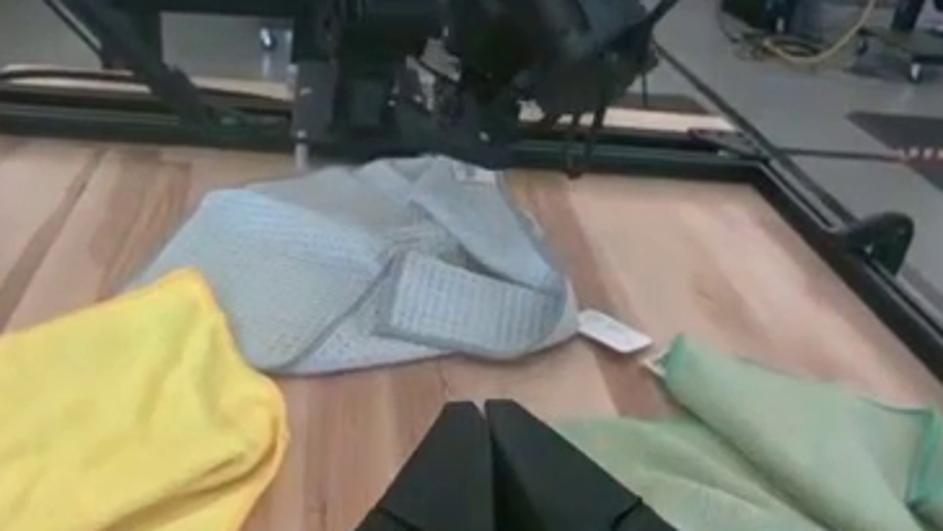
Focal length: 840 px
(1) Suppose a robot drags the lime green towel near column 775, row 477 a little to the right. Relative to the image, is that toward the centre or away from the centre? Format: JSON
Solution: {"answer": "away from the centre"}
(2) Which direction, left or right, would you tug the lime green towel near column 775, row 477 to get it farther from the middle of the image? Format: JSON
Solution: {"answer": "right"}
